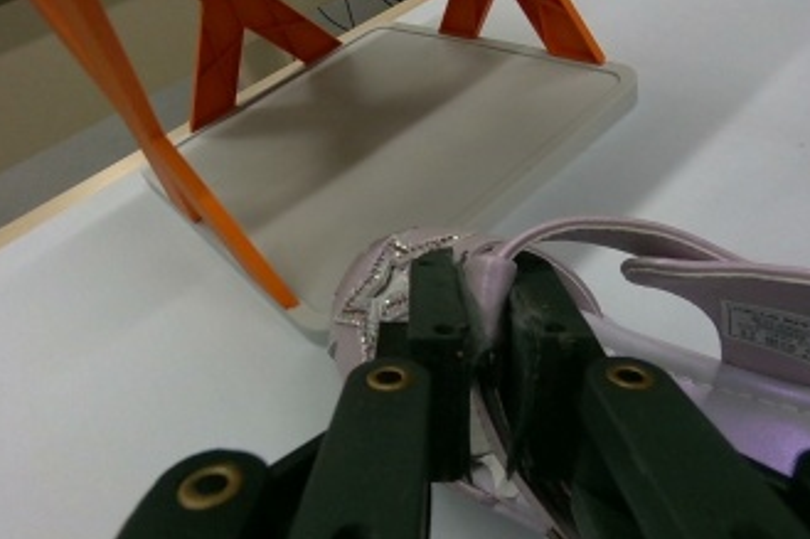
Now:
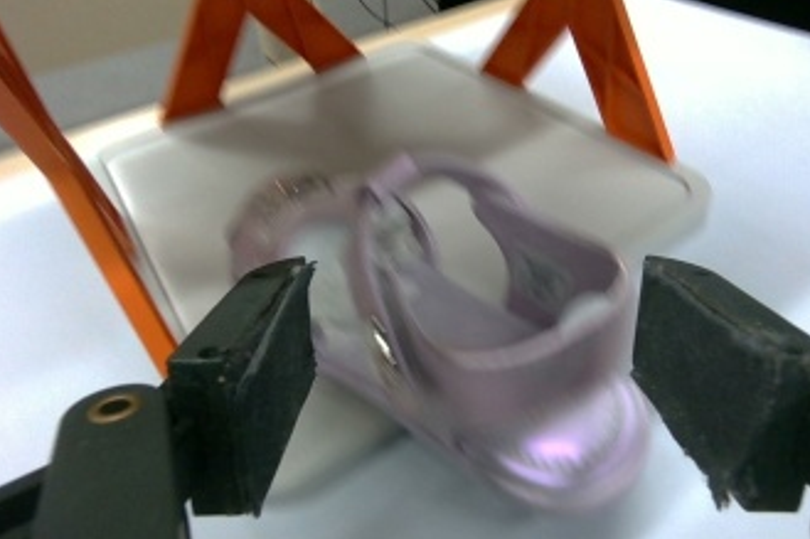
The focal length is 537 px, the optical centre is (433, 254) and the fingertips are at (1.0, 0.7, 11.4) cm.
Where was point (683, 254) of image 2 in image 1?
[621, 126]
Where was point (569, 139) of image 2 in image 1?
[521, 64]
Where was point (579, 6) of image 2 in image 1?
out of view
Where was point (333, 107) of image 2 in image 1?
[327, 85]
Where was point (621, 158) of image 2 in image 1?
[564, 70]
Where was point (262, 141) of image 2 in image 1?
[278, 123]
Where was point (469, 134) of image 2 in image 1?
[442, 80]
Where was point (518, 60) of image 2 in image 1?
[468, 16]
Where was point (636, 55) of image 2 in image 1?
out of view
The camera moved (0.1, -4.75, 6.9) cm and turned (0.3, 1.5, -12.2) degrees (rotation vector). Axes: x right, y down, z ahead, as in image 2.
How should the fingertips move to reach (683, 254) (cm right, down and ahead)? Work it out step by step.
Match in image 1: (621, 126)
Lens distortion: small
Without the rotation = (621, 126) rotated by (-0.3, -1.5, 12.2) degrees = (627, 171)
Disparity in y = 171 − 254 = -83 px
Pixels from centre = 171 − 254 = -83 px
Depth = (focal length × move down − pixels from centre × move ahead) ÷ disparity = (537 × (-4.75) − (-83) × 6.9) ÷ (-83) = (-2550.75 − (-572.7)) ÷ (-83) = -1978.05 ÷ (-83) = 23.8 cm
Right of the camera = (x − centre x) × depth ÷ focal length = (683 − 433) × 23.8 ÷ 537 = 11.1 cm
Down from the camera = (y − centre y) × depth ÷ focal length = (254 − 254) × 23.8 ÷ 537 = 0.0 cm
From the fingertips = (right, down, depth) − fingertips = (11.1, 0.0, 23.8) − (1.0, 0.7, 11.4) = (10.1, -0.7, 12.4) cm
Between the fingers? no
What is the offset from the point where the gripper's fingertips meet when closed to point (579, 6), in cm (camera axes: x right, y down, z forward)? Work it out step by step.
Match in image 1: out of view, so can't triangulate
Depth by eye ≈ 26.5 cm
Right of the camera ≈ 7.3 cm
Down from the camera ≈ -12.4 cm
From the fingertips = (right, down, depth) − fingertips = (7.3, -12.4, 26.5) − (1.0, 0.7, 11.4) = (6.3, -13.1, 15.1) cm
Between the fingers? no
